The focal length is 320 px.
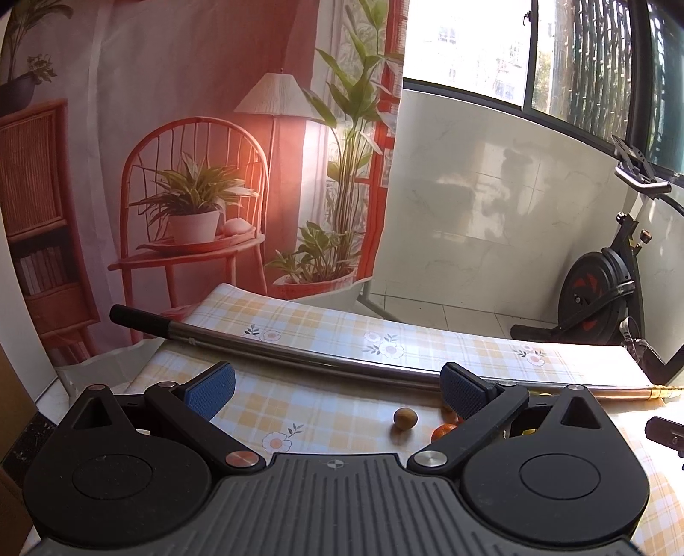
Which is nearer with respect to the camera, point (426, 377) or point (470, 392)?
point (470, 392)

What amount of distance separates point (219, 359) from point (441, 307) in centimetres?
133.2

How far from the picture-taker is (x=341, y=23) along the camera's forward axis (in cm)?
70.7

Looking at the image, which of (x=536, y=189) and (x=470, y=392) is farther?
(x=536, y=189)

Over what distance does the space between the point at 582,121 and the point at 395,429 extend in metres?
1.795

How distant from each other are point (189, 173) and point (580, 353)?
973 millimetres

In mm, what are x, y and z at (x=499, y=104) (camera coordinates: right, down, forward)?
(749, -852, 1152)

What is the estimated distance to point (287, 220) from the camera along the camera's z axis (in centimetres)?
95.3

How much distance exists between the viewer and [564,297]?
124.3 centimetres

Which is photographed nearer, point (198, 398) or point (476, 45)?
point (198, 398)

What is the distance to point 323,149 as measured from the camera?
35.56 inches

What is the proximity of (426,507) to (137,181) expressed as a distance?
31.96 inches

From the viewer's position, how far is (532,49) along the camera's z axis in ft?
3.217

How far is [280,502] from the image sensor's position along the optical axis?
4.7 cm

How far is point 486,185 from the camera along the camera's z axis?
125.9 centimetres

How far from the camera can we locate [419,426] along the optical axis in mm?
350

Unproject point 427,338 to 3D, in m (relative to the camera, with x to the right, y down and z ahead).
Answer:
(0.151, 0.081, 0.511)

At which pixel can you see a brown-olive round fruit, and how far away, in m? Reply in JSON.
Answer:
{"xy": [405, 418], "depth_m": 0.336}
